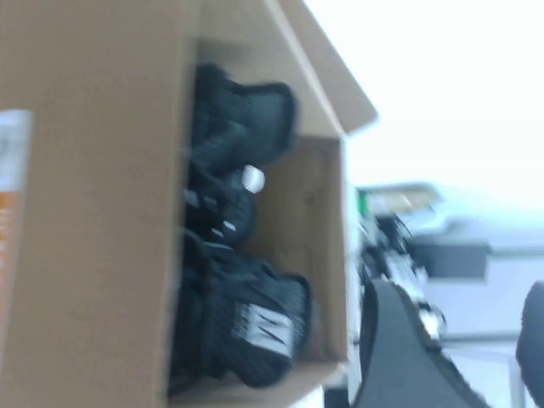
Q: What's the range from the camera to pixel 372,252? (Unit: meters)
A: Pixel 372,252 sits about 1.62 m away.
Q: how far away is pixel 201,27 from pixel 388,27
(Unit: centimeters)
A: They're about 48 cm apart.
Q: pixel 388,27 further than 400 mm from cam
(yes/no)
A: yes
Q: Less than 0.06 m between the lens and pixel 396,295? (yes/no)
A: no
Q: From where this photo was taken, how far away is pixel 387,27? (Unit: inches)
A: Around 27 in.
